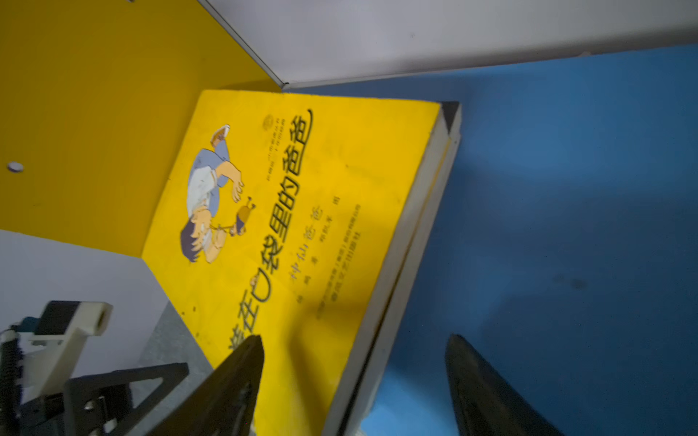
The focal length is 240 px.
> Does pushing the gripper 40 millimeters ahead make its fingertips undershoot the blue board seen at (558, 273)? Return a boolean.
False
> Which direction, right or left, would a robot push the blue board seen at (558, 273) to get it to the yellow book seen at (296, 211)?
Left
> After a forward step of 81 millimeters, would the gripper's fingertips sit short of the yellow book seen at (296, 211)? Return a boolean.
False
